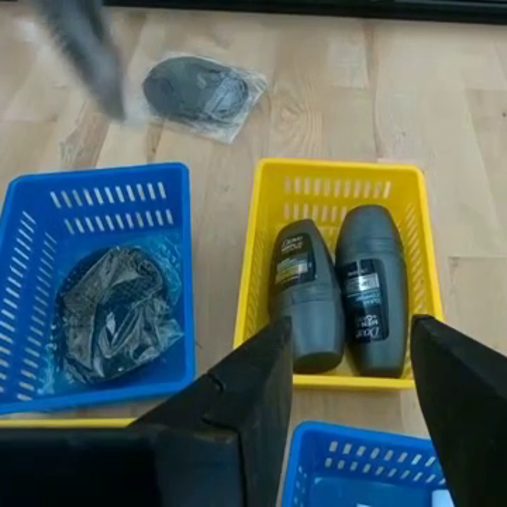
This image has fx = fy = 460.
Is the gripper going to be short of the yellow basket seen at (306,189) even after moving 0.35 meters in the direction it points? Reply YES or NO.
NO
What lateral offset do the fingertips have to make up to be aligned with the yellow basket seen at (306,189)? Tell me briefly.
Around 0.012 meters left.
